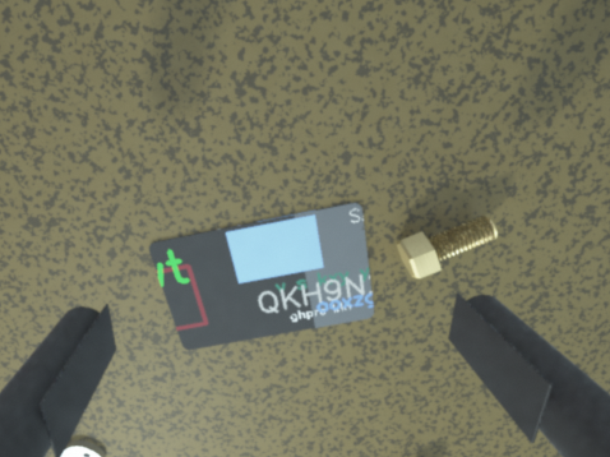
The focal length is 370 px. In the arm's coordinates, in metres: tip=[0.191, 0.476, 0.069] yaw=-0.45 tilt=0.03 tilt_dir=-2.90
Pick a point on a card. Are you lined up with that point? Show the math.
Card: pixel (267, 276)
Spot straight below the gripper: (277, 260)
Gap right in the image ≈ -0.005 m
Gap up in the image ≈ -0.007 m
Image right, in the arm's axes = (cos(yaw), sin(yaw)) = (cos(-0.45), sin(-0.45)) = (0.900, -0.435)
Image up, in the arm's axes = (-sin(yaw), cos(yaw)) = (0.435, 0.900)
Move = gap right × image right + gap up × image up = -0.005 × (0.900, -0.435) + (-0.007) × (0.435, 0.900) = (-0.008, -0.004) m
Goal = tip + move = (0.191, 0.476) + (-0.008, -0.004) = (0.183, 0.472) m
Length of the move = √((-0.008)² + (-0.004)²) = 0.009 m
Lined up (within 0.02 m)? 0.009 < 0.02, so yes
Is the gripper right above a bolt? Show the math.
Bolt: pixel (443, 245)
Spot straight below the gripper: (277, 260)
Gap right in the image ≈ 0.061 m
Gap up in the image ≈ 0.010 m
Image right, in the arm's axes = (cos(yaw), sin(yaw)) = (cos(-0.45), sin(-0.45)) = (0.900, -0.435)
Image up, in the arm's axes = (-sin(yaw), cos(yaw)) = (0.435, 0.900)
Move = gap right × image right + gap up × image up = 0.061 × (0.900, -0.435) + 0.010 × (0.435, 0.900) = (0.059, -0.018) m
Goal = tip + move = (0.191, 0.476) + (0.059, -0.018) = (0.250, 0.458) m
Length of the move = √(0.059² + (-0.018)²) = 0.062 m
Lined up (within 0.02 m)? 0.062 ≥ 0.02, so no
